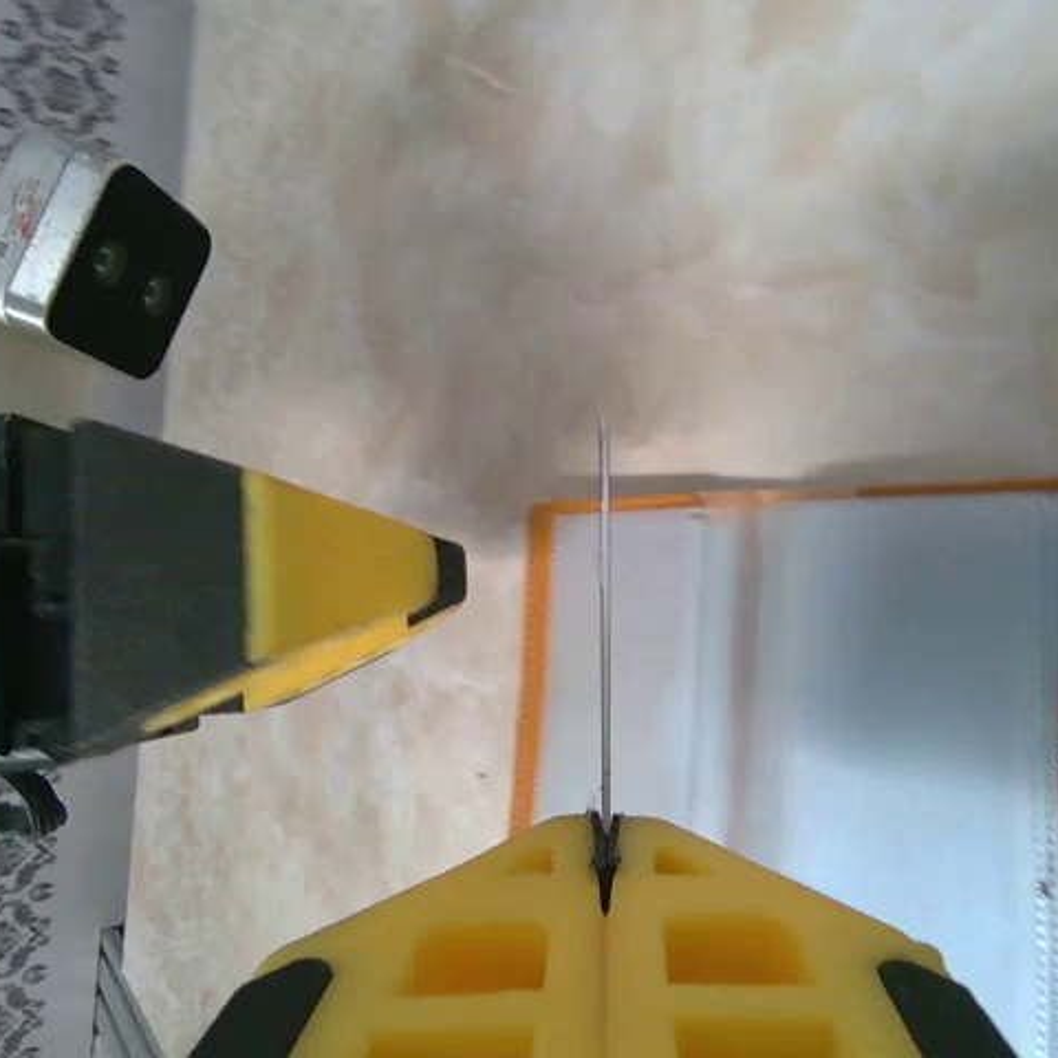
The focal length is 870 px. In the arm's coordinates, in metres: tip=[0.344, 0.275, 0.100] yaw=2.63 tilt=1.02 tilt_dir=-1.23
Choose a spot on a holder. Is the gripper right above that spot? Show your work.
Holder: at (891, 706)
Spot straight below the gripper: (954, 798)
Gap right in the picture: about -0.010 m
Gap up in the picture: about 0.014 m
Picture right, in the arm's axes = (cos(yaw), sin(yaw)) = (cos(2.63), sin(2.63)) = (-0.872, 0.490)
Picture up, in the arm's axes = (-sin(yaw), cos(yaw)) = (-0.490, -0.872)
Move = gap right * picture right + gap up * picture up = -0.010 * (-0.872, 0.490) + 0.014 * (-0.490, -0.872) = (0.002, -0.017) m
Target = tip + move = (0.344, 0.275) + (0.002, -0.017) = (0.346, 0.258) m
Distance to move = sqrt(0.002^2 + (-0.017)^2) = 0.017 m
Lined up (within 0.02 m)? 0.017 < 0.02, so yes
